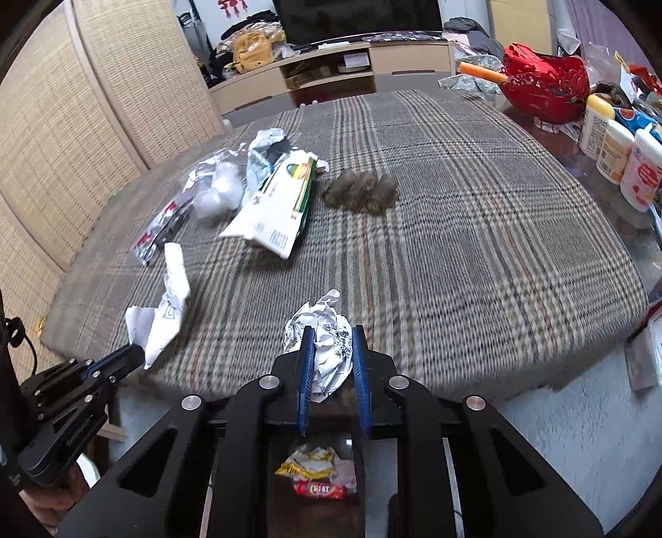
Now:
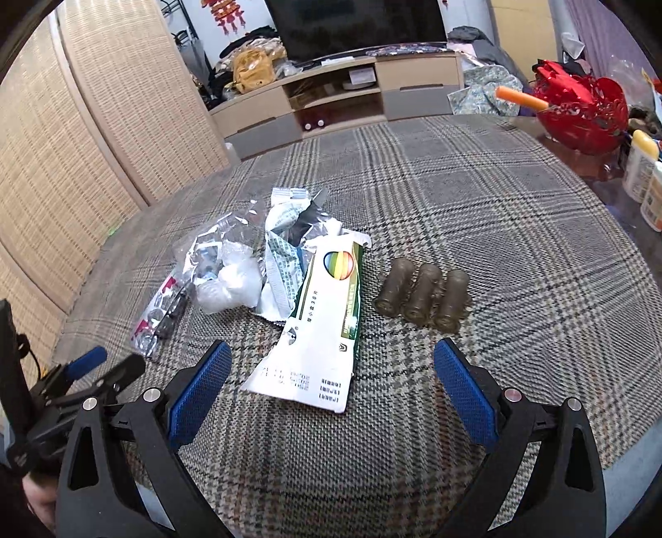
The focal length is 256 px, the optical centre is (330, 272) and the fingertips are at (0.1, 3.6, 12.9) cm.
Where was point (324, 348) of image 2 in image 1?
[278, 214]
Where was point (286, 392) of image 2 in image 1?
[246, 233]
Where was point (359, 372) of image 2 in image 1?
[306, 241]
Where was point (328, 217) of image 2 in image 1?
[297, 149]
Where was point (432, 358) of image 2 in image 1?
[362, 231]
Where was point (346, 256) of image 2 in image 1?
[303, 166]
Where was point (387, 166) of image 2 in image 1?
[354, 123]
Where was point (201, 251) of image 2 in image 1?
[199, 179]
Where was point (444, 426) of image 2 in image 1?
[369, 276]
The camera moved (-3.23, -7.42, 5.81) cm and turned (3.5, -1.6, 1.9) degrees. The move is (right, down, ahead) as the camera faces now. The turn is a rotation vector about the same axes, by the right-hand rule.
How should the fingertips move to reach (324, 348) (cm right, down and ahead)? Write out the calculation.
Same point in image 1: (278, 214)
Lens distortion: small
Without the rotation = (278, 214) rotated by (-3.5, 1.6, -1.9) degrees = (284, 232)
Disparity in y = 232 - 348 = -116 px
Pixels from centre = 232 - 272 = -40 px
Depth = (focal length * move down - pixels from centre * move ahead) / disparity = (256 * (-7.42) - (-40) * 5.81) / (-116) = (-1899.52 - (-232.4)) / (-116) = -1667.12 / (-116) = 14.4 cm
Right of the camera = (x - centre x) * depth / focal length = (324 - 330) * 14.4 / 256 = -0.3 cm
Down from the camera = (y - centre y) * depth / focal length = (348 - 272) * 14.4 / 256 = 4.3 cm
Offset = (right, down, depth) - fingertips = (-0.3, 4.3, 14.4) - (0.1, 3.6, 12.9) = (-0.4, 0.7, 1.5) cm
Between the fingers? maybe
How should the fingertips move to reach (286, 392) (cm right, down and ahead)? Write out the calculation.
Same point in image 1: (246, 233)
Lens distortion: too large to triangulate
Depth by eye ~ 11.3 cm
Right of the camera ~ -2.1 cm
Down from the camera ~ 5.8 cm
Offset = (right, down, depth) - fingertips = (-2.1, 5.8, 11.3) - (0.1, 3.6, 12.9) = (-2.2, 2.2, -1.6) cm
Between the fingers? maybe
